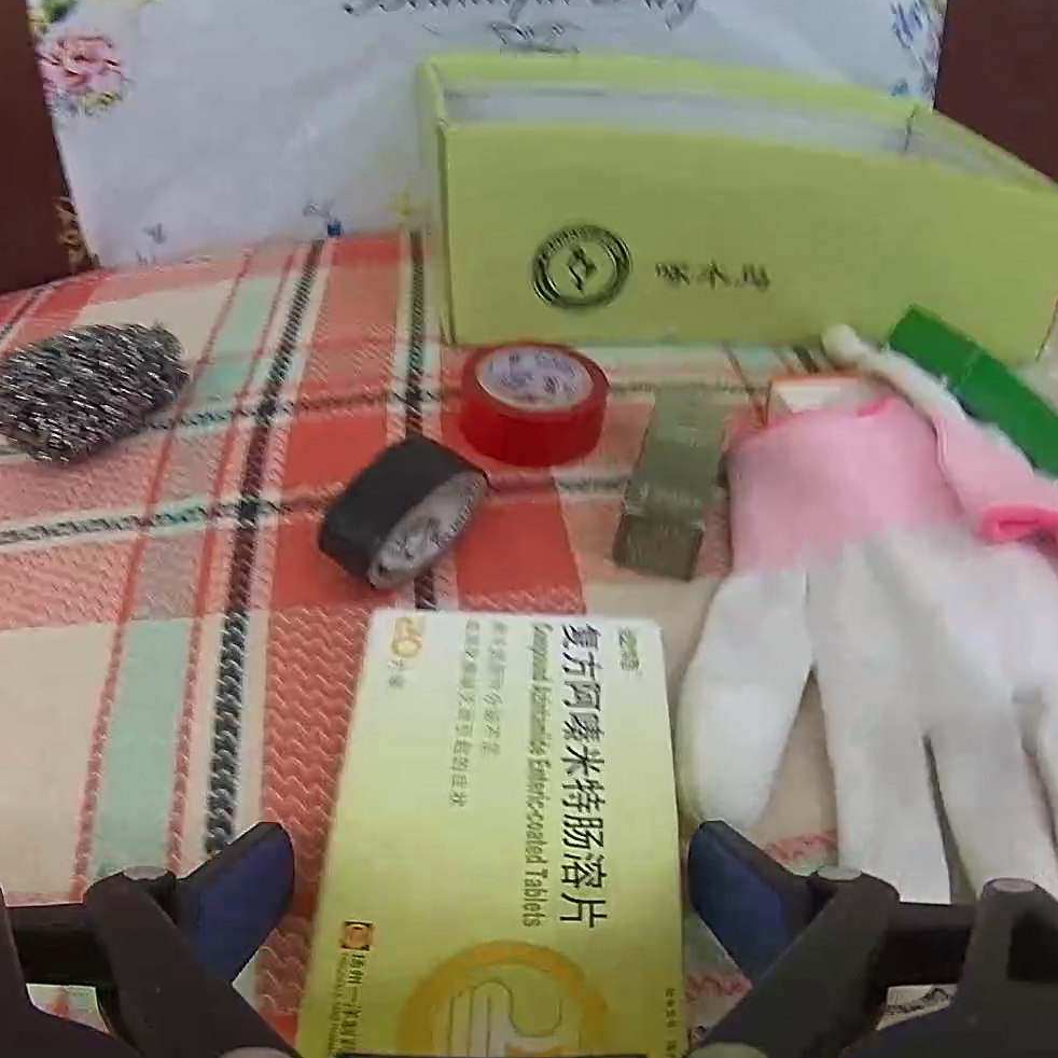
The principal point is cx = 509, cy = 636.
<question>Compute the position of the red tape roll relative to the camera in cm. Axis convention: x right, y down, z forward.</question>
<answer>(1.3, -7.3, 23.5)</answer>
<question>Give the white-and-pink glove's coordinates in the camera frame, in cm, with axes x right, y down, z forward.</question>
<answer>(10.8, 0.8, 15.9)</answer>
